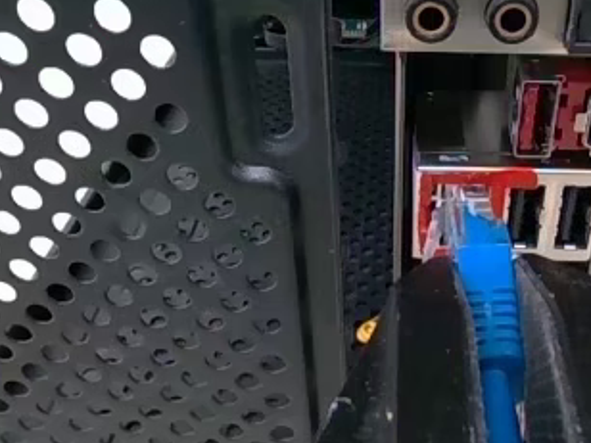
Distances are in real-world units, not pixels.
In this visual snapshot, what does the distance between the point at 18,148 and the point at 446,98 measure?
7.1 cm

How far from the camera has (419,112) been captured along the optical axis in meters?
0.130

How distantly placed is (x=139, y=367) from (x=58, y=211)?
40 millimetres

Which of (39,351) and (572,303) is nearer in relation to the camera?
(572,303)

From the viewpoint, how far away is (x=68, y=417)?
0.171m

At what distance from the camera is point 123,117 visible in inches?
4.85

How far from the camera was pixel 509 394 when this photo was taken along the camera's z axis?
0.260 ft

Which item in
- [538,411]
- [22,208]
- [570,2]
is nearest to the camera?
[538,411]

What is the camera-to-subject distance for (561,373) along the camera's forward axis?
0.219 feet

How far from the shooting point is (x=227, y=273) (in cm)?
14.3

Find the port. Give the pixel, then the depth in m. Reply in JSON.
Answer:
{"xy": [426, 192], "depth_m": 0.130}

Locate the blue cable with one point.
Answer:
[497, 388]

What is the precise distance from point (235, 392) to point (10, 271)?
0.167 feet

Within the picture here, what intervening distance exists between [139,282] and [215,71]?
0.046 m

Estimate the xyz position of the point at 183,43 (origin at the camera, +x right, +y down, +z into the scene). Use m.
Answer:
(-0.016, -0.026, 0.115)

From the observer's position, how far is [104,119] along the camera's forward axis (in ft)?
0.406

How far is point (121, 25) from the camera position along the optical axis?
0.374 ft

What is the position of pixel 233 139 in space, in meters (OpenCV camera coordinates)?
(-0.010, -0.014, 0.127)
